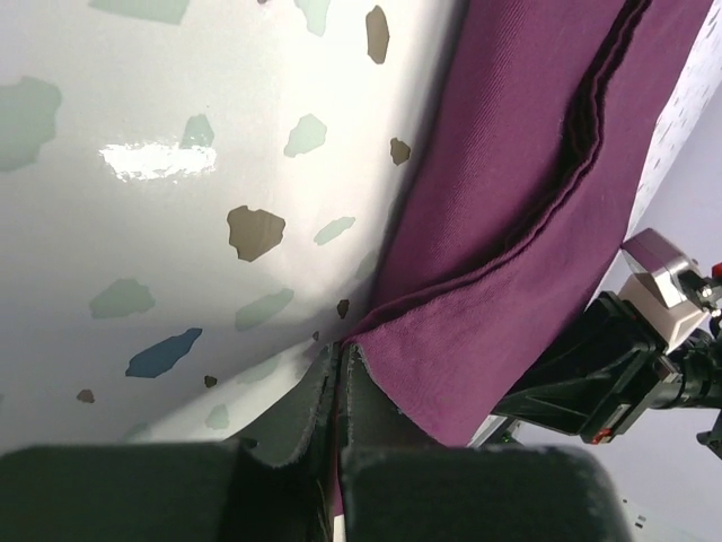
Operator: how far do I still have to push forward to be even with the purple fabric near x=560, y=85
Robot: 2.7 in
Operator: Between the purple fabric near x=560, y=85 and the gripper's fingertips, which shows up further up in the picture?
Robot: the purple fabric near x=560, y=85
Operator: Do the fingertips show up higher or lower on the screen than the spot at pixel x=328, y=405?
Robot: higher
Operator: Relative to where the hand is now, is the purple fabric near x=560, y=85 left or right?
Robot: right
